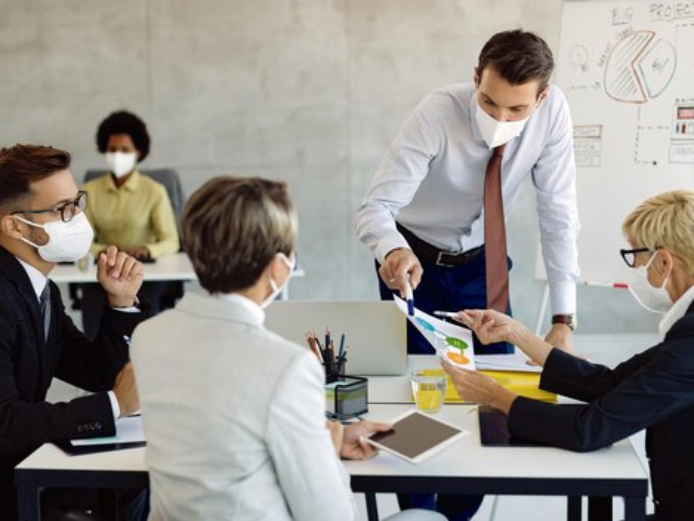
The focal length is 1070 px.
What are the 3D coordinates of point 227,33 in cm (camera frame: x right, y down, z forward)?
(-72, -137, 649)

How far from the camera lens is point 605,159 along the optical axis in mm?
4822

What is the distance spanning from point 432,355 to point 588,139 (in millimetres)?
2237

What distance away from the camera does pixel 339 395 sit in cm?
231

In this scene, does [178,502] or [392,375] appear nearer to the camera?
[178,502]

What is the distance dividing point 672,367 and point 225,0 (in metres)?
4.96

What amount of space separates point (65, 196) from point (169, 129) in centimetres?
429

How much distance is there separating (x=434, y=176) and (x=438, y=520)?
55.0 inches

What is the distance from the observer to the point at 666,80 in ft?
15.4

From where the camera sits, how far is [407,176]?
3.11 metres

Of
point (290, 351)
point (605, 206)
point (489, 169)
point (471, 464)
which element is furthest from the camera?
point (605, 206)

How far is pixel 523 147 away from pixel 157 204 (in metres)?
2.74

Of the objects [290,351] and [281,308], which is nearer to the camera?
[290,351]

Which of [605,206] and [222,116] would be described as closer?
[605,206]

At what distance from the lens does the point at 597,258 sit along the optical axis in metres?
4.81

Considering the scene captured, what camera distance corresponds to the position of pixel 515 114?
2.92 meters

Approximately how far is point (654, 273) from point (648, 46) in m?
2.78

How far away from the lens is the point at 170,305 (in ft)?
18.1

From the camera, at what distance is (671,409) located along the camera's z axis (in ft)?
6.61

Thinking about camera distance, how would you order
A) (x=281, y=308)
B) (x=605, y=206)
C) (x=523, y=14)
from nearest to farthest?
(x=281, y=308) → (x=605, y=206) → (x=523, y=14)

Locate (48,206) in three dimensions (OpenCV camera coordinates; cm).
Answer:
(-65, -12, 232)

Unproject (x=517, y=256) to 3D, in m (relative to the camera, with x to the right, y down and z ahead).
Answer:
(1.05, -0.02, 6.63)

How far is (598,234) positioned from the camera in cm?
485
